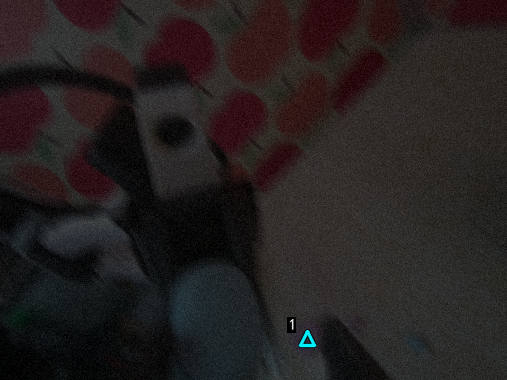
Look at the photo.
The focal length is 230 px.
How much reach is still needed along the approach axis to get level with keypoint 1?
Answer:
194 millimeters.
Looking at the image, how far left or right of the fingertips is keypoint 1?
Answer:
101 millimeters to the right.
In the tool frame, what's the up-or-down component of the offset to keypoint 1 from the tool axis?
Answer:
286 millimeters down.
